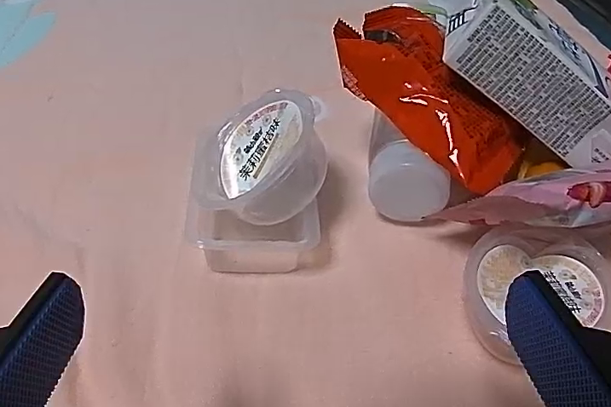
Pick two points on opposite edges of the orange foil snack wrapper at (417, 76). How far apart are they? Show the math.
Actual size ≈ 10.3 cm
Endpoints: (362, 30), (518, 162)
Size in pixels = √((518 − 362)² + (162 − 30)²) = 204 px
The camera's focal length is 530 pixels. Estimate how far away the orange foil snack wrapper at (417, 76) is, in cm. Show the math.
Distance from the camera = focal length × actual size ÷ size in pixels = 530 × 10.3 ÷ 204 = 26.8 cm
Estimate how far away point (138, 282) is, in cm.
23.8
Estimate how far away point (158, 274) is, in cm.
24.2
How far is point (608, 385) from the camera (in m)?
0.065
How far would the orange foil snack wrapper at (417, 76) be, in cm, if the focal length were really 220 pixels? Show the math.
Distance from the camera = focal length × actual size ÷ size in pixels = 220 × 10.3 ÷ 204 = 11.1 cm
